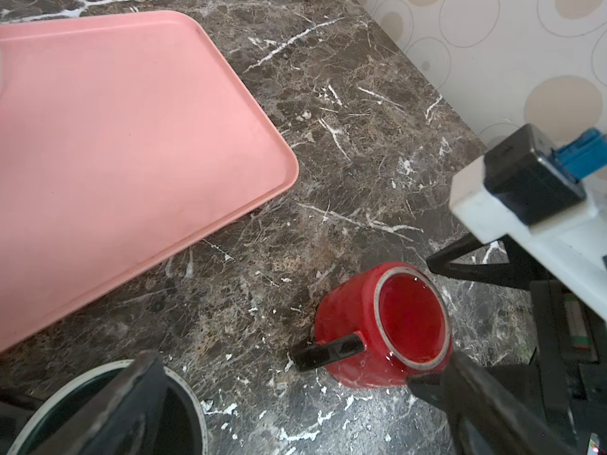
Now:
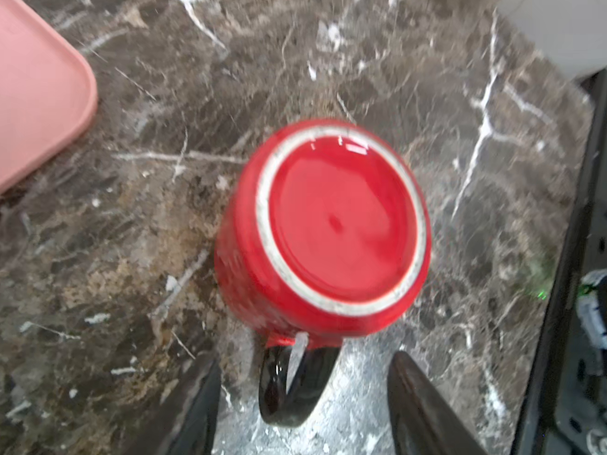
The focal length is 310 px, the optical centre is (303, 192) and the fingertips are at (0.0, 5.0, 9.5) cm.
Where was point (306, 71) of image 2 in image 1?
[391, 182]
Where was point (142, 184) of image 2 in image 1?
[308, 221]
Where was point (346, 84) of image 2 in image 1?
[412, 195]
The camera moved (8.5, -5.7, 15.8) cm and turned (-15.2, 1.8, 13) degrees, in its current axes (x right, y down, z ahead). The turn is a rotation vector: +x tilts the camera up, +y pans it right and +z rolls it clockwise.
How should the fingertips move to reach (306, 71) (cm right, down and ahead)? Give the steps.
Same point in image 1: (391, 182)
Lens distortion: small
With the camera's turn undone = (391, 182) rotated by (15.2, -1.8, -13) degrees = (371, 78)
Shift in x = 371 − 306 = 65 px
Pixels from centre = 371 − 303 = 68 px
Depth = (focal length × move right − pixels from centre × move ahead) ÷ shift = (310 × 8.5 − 68 × 15.8) ÷ 65 = (2635 − 1074.4) ÷ 65 = 1560.6 ÷ 65 = 24.0 cm
Right of the camera ≈ 0.3 cm
Down from the camera ≈ -8.8 cm
From the fingertips = (right, down, depth) − fingertips = (0.3, -8.8, 24.0) − (0.0, 5.0, 9.5) = (0.3, -13.8, 14.5) cm
If I closed now, would that point be between the fingertips? no
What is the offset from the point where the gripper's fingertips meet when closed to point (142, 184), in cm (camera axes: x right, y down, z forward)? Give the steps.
Same point in image 1: (308, 221)
Lens distortion: small
With the camera's turn undone = (308, 221) rotated by (15.2, -1.8, -13) degrees = (295, 138)
Shift in x = 295 − 142 = 153 px
Pixels from centre = 295 − 303 = -8 px
Depth = (focal length × move right − pixels from centre × move ahead) ÷ shift = (310 × 8.5 − (-8) × 15.8) ÷ 153 = (2635 − (-126.4)) ÷ 153 = 2761.4 ÷ 153 = 18.0 cm
Right of the camera = (x − centre x) × depth ÷ focal length = (142 − 303) × 18.0 ÷ 310 = -9.3 cm
Down from the camera = (y − centre y) × depth ÷ focal length = (184 − 192) × 18.0 ÷ 310 = -0.5 cm
From the fingertips = (right, down, depth) − fingertips = (-9.3, -0.5, 18.0) − (0.0, 5.0, 9.5) = (-9.3, -5.5, 8.5) cm
If I closed now, would that point be between the fingertips? no
